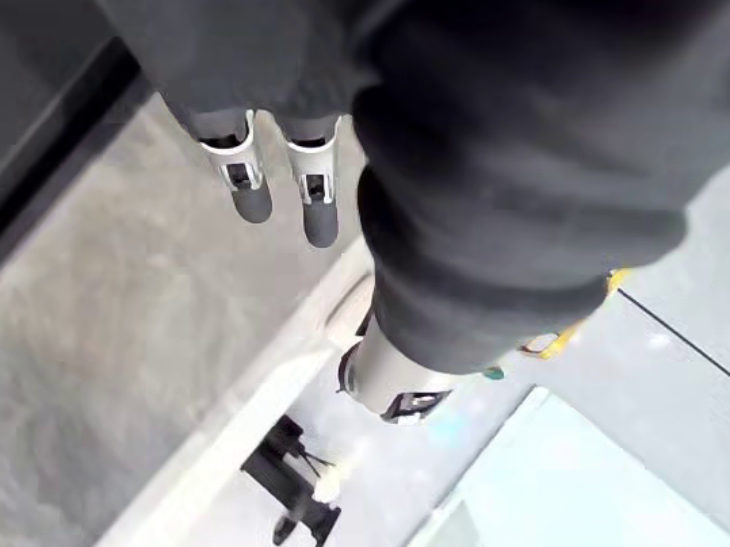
In this image, the depth of the point at (371,244) is roughly 3.5 in.
The depth of the point at (62,244) is 8.7 in.
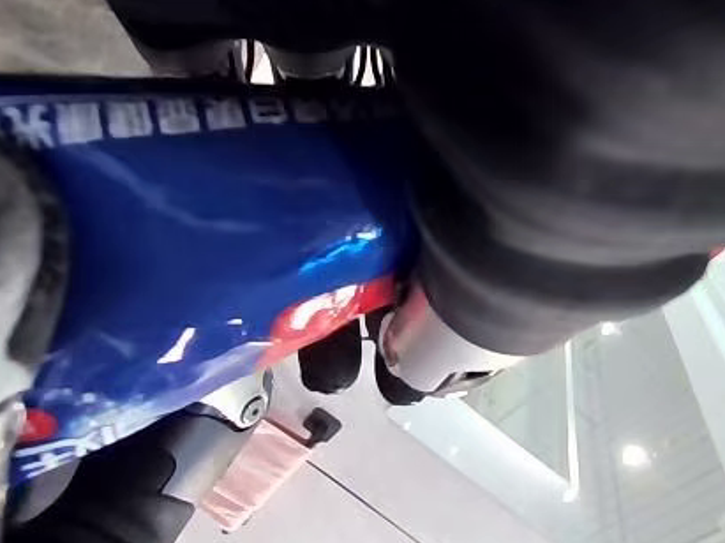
In this image, the depth of the point at (530,166) is roughly 2.5 in.
The depth of the point at (651,163) is 2.4 in.
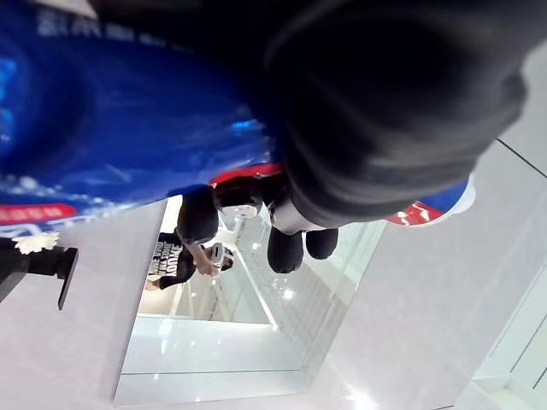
In this image, the depth of the point at (299,212) is roughly 3.9 in.
The depth of the point at (137,231) is 19.3 in.
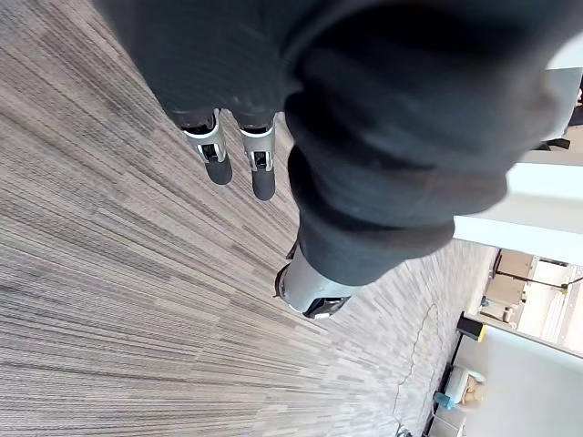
In this image, the depth of the point at (178,371) is roughly 30.1 in.
The depth of the point at (241,264) is 33.0 in.
